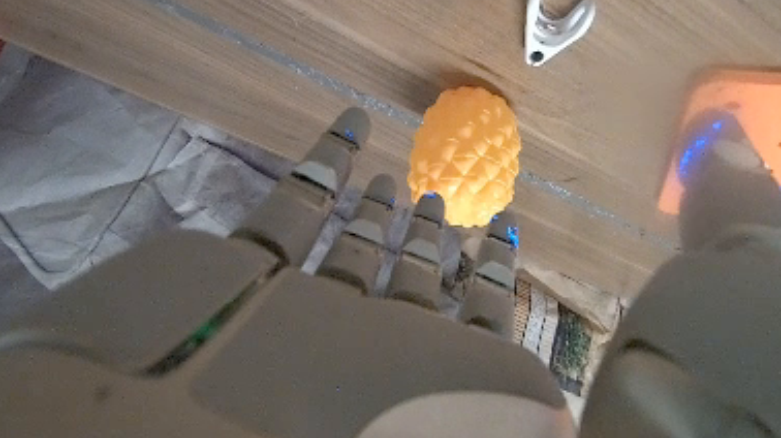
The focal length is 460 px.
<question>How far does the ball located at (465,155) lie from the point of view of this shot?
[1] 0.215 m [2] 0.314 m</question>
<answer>2</answer>
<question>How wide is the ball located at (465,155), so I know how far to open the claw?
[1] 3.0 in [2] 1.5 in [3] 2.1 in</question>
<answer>1</answer>
